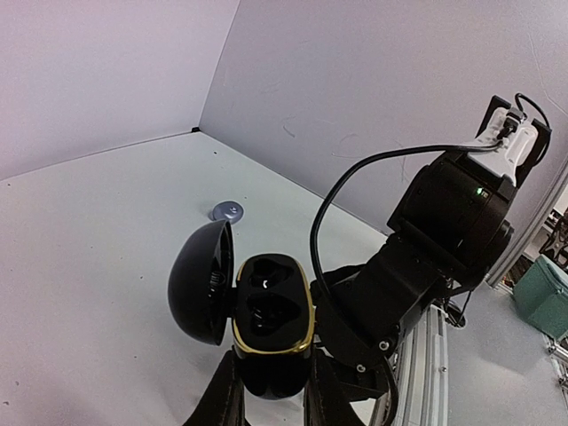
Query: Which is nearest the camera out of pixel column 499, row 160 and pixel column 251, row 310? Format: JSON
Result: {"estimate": "pixel column 251, row 310"}
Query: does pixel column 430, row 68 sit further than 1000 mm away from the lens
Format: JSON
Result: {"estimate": false}
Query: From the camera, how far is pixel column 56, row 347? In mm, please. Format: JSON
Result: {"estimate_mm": 241}
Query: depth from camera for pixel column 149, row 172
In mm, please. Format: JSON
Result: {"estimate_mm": 613}
